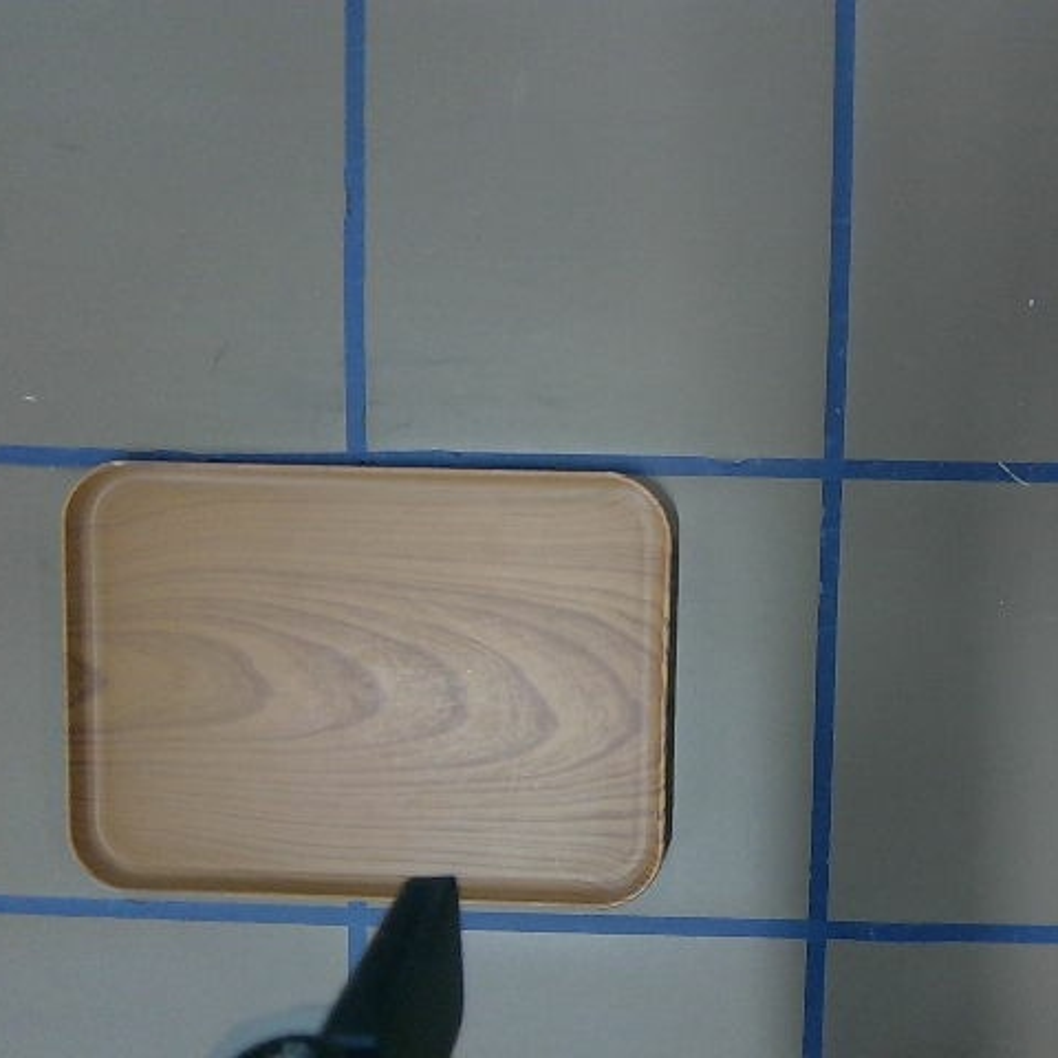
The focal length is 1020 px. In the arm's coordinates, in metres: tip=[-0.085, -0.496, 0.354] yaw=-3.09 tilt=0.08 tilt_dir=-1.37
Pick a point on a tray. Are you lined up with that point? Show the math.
Tray: pixel (353, 682)
Going straight down, the gripper lands at: (725, 623)
Offset right in the image ≈ -0.193 m
Offset up in the image ≈ -0.026 m
Image right, in the arm's axes = (cos(yaw), sin(yaw)) = (cos(-3.09), sin(-3.09)) = (-0.999, -0.052)
Image up, in the arm's axes = (-sin(yaw), cos(yaw)) = (0.052, -0.999)
Move = offset right * image right + offset up * image up = -0.193 * (-0.999, -0.052) + (-0.026) * (0.052, -0.999) = (0.191, 0.036) m
Target = tip + move = (-0.085, -0.496) + (0.191, 0.036) = (0.106, -0.460) m
Distance to move = sqrt(0.191^2 + 0.036^2) = 0.194 m
Lined up (within 0.02 m)? 0.194 >= 0.02, so no
